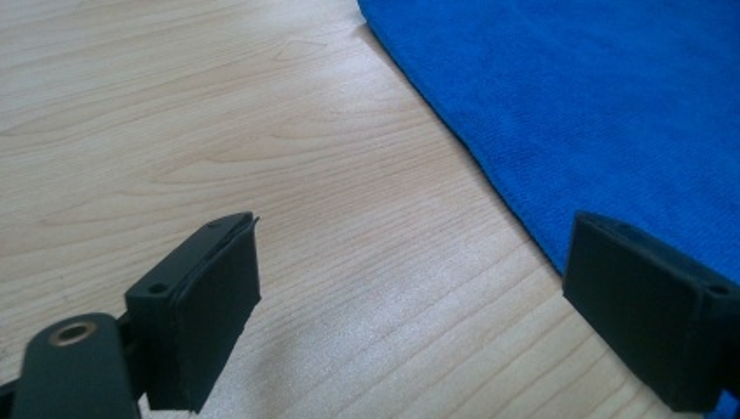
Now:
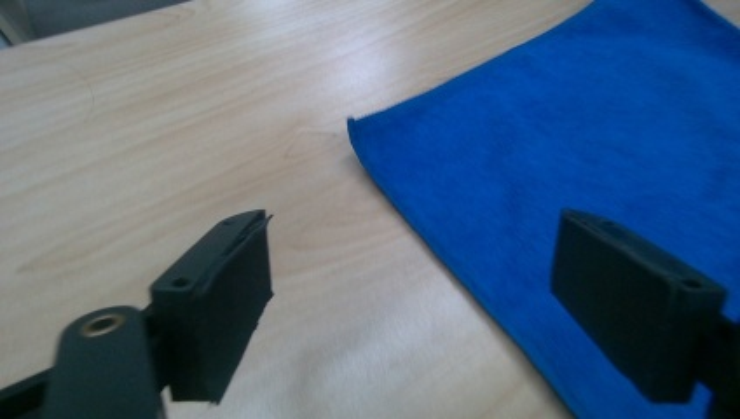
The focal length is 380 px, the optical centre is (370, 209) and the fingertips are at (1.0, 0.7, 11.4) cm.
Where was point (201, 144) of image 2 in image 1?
[190, 42]
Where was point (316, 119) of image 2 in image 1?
[309, 30]
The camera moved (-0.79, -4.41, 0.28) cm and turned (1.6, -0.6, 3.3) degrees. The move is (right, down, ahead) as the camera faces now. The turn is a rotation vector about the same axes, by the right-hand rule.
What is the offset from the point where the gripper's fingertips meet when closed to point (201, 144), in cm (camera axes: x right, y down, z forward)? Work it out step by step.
Same point in image 1: (190, 42)
Lens distortion: small
Without the rotation = (190, 42) rotated by (-1.6, 0.6, -3.3) degrees = (188, 66)
Parallax in y = 66 − 144 = -78 px
Pixels from centre = 66 − 209 = -143 px
Depth = (focal length × move down − pixels from centre × move ahead) / parallax = (380 × (-4.41) − (-143) × 0.28) / (-78) = (-1675.8 − (-40.04)) / (-78) = -1635.76 / (-78) = 21.0 cm
Right of the camera = (x − centre x) × depth / focal length = (201 − 370) × 21.0 / 380 = -9.3 cm
Down from the camera = (y − centre y) × depth / focal length = (144 − 209) × 21.0 / 380 = -3.6 cm
From the fingertips = (right, down, depth) − fingertips = (-9.3, -3.6, 21.0) − (1.0, 0.7, 11.4) = (-10.3, -4.3, 9.6) cm
Is that point where the fingertips would close? no
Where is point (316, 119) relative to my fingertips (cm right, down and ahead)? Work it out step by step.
Same point in image 1: (309, 30)
Lens distortion: small
Without the rotation = (309, 30) rotated by (-1.6, 0.6, -3.3) degrees = (304, 47)
Parallax in y = 47 − 119 = -72 px
Pixels from centre = 47 − 209 = -162 px
Depth = (focal length × move down − pixels from centre × move ahead) / parallax = (380 × (-4.41) − (-162) × 0.28) / (-72) = (-1675.8 − (-45.36)) / (-72) = -1630.44 / (-72) = 22.6 cm
Right of the camera = (x − centre x) × depth / focal length = (316 − 370) × 22.6 / 380 = -3.2 cm
Down from the camera = (y − centre y) × depth / focal length = (119 − 209) × 22.6 / 380 = -5.4 cm
From the fingertips = (right, down, depth) − fingertips = (-3.2, -5.4, 22.6) − (1.0, 0.7, 11.4) = (-4.2, -6.1, 11.2) cm
Is that point where the fingertips would close? no
